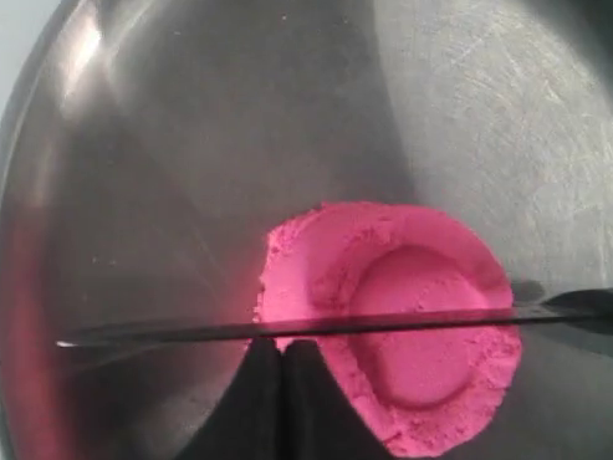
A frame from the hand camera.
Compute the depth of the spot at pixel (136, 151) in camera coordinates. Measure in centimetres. 16.2 centimetres.
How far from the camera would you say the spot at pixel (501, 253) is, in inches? 8.1 inches.
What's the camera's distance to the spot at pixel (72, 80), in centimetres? 15.0 centimetres.
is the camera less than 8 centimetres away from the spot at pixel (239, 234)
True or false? False.
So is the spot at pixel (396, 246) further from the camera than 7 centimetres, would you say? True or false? True.
